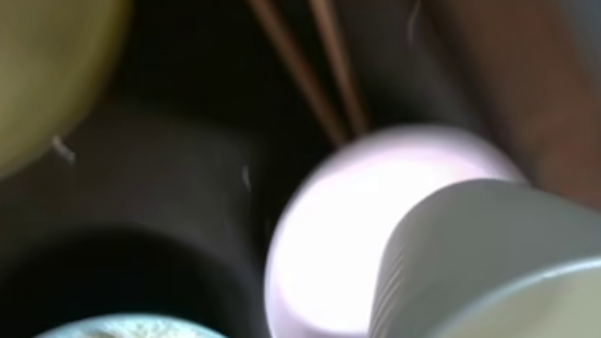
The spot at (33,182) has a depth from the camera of 220 mm.
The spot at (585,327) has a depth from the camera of 116 mm.
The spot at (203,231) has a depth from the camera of 234 mm.
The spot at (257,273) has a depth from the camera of 238 mm.
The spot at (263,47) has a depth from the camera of 240 mm.
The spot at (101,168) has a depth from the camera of 225 mm.
